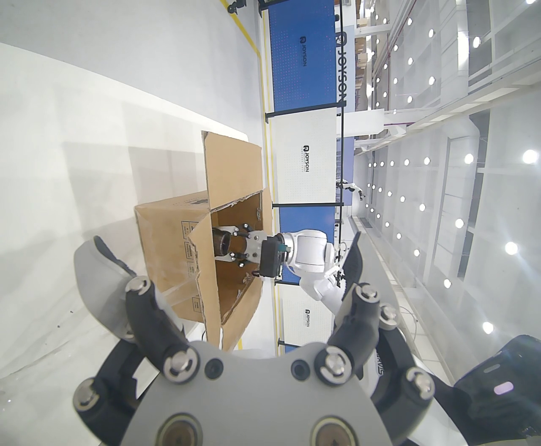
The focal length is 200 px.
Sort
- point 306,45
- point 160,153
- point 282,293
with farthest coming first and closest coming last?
point 282,293
point 306,45
point 160,153

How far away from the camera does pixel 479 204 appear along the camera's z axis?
12.494ft

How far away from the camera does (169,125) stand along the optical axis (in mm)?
443

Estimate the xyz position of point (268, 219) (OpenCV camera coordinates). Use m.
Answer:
(0.032, -0.023, 0.674)

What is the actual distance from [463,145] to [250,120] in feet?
15.947

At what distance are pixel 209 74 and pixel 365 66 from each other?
5.861 meters

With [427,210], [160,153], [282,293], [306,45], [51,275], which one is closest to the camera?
[51,275]

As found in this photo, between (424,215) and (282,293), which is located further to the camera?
(424,215)

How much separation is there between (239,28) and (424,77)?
15.781ft

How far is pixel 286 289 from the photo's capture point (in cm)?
390.2

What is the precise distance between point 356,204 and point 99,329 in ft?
25.218

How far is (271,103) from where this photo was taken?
310.0 centimetres

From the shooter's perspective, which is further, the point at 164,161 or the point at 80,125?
the point at 164,161

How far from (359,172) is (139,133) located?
764.9cm

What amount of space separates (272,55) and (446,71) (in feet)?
12.413

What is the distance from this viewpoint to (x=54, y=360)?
0.250 meters

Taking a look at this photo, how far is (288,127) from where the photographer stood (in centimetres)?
311.0

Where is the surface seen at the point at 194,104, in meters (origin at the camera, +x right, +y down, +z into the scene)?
(-0.489, -0.929, 1.508)

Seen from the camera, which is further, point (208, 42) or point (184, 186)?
point (208, 42)

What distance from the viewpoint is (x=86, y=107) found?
0.920 feet

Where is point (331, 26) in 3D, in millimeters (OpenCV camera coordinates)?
(995, -2731, 2575)

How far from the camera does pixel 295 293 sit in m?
3.856

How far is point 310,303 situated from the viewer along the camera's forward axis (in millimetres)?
3787
